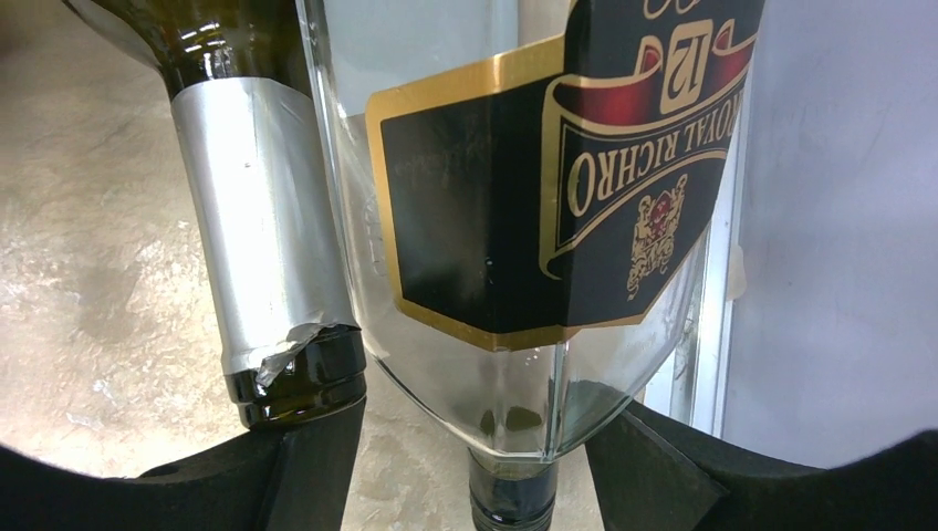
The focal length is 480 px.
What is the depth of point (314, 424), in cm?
9.9
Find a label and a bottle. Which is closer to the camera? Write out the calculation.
Label: at (549, 149), depth ≈ 5.9 cm
Bottle: at (219, 44), depth ≈ 8.8 cm
Compare the depths: 5.9 < 8.8
Answer: label
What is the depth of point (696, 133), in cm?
6.9
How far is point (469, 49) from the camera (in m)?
0.06
